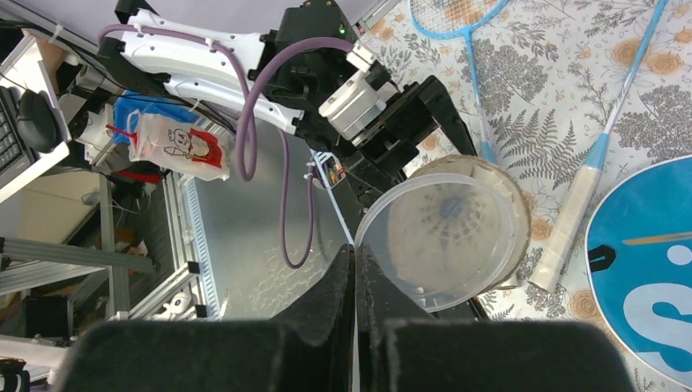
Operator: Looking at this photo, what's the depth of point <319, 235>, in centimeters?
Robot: 68.7cm
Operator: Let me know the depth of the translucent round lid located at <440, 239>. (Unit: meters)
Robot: 0.159m
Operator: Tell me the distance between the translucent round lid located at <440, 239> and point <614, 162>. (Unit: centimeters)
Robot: 41.6cm
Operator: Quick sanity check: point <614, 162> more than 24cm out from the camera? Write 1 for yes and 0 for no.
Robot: 1
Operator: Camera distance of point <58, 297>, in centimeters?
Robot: 244.6cm
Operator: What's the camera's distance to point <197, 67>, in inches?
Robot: 17.7in
